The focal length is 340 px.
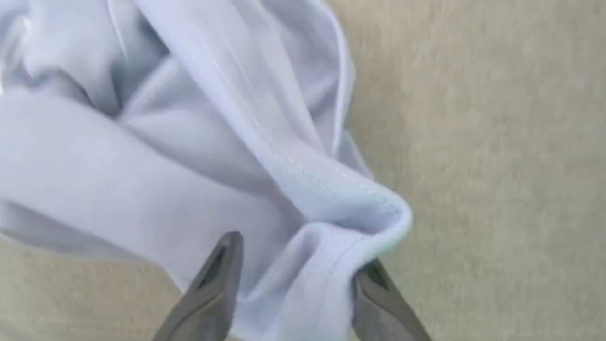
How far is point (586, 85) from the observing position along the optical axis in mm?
130

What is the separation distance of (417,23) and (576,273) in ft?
0.40

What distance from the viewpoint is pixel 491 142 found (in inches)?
5.42

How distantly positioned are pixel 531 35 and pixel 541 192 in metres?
0.06

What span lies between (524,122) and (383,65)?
0.06 m

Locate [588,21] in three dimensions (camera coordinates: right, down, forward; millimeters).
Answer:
(109, -57, 133)

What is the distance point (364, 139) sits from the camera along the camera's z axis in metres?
0.15

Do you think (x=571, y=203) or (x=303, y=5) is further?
(x=303, y=5)

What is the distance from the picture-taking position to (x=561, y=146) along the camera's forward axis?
132 millimetres

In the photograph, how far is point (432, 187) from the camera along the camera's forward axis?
144 mm

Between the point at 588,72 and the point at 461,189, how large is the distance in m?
0.06

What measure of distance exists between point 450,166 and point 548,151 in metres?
0.04

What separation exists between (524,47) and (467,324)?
116 mm

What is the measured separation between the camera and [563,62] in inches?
5.23

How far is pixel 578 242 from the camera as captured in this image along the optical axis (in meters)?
0.13

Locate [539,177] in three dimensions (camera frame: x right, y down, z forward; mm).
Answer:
(93, 3, 134)

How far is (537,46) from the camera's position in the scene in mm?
136

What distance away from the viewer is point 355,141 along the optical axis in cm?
14.9

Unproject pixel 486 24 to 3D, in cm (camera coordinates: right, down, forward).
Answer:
(7.5, -5.9, 14.3)
